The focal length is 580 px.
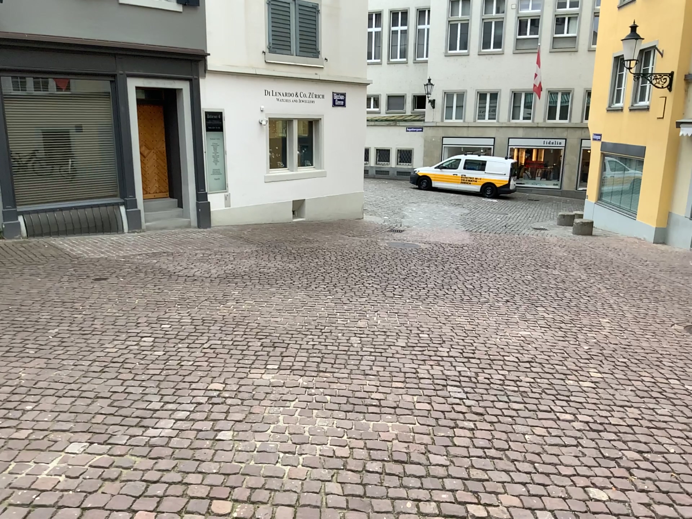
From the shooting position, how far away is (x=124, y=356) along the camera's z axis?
4578 mm

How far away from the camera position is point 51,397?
3629 mm

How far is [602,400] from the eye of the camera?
162 inches

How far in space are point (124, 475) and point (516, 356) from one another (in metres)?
3.42

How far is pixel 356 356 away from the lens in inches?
190

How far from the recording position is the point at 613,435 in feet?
11.6

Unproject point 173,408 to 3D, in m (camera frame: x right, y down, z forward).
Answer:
(-1.02, 0.91, 3.53)

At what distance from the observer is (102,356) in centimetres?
456

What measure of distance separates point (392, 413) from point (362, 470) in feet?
2.45

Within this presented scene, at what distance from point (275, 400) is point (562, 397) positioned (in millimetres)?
2038

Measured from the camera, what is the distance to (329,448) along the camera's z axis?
3.10 meters

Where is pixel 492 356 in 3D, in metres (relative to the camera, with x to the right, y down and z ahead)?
(1.31, 0.84, 4.97)

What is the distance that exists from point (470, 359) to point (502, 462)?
1.80 meters

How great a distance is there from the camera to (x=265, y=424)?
3.35 m

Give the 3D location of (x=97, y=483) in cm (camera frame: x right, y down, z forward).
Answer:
(-112, 103, 265)

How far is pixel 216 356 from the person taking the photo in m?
4.64

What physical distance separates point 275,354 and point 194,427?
1.55 m
